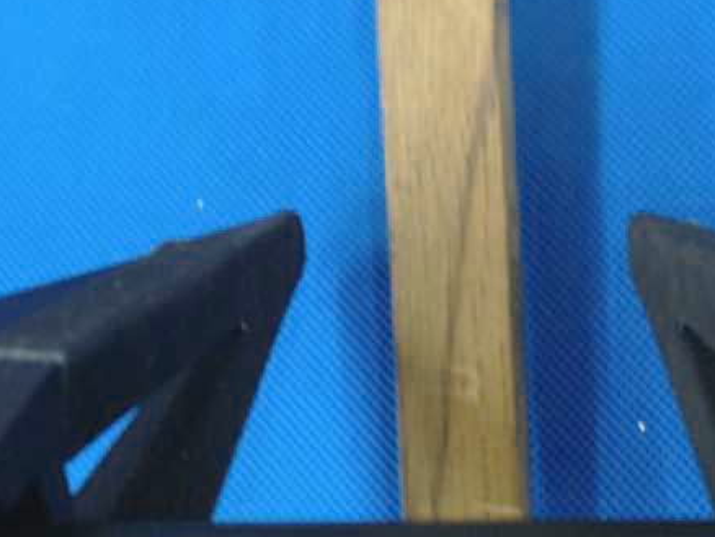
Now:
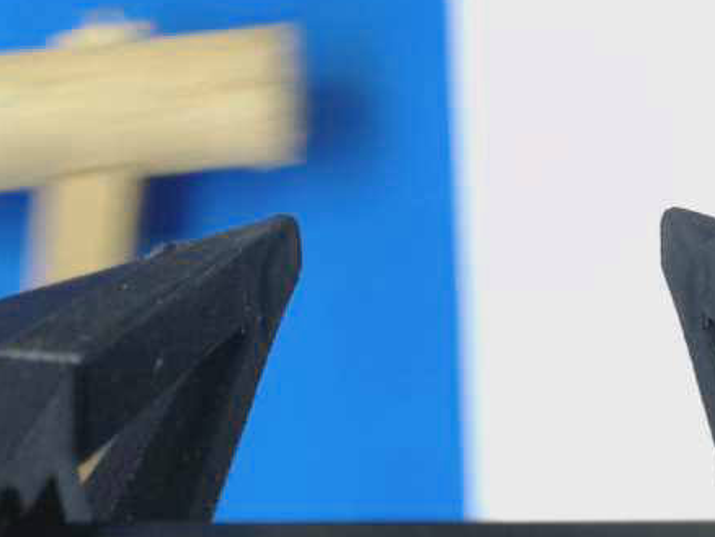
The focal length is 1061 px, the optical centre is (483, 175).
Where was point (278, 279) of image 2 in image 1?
on the gripper
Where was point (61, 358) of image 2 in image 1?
on the gripper
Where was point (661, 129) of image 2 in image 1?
out of view
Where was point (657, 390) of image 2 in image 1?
out of view
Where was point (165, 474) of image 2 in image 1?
on the gripper
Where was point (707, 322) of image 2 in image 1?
on the gripper
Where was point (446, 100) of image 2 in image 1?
out of view
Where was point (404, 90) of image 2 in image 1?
out of view
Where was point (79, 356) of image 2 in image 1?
on the gripper
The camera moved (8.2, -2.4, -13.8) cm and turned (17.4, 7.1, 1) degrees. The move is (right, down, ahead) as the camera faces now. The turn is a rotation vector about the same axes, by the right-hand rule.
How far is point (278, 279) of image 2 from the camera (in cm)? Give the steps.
Same point in image 1: it moves with the camera, so can't triangulate
Depth ≈ 14.6 cm
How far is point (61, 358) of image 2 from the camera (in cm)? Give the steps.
Same point in image 1: it moves with the camera, so can't triangulate
Depth ≈ 9.3 cm
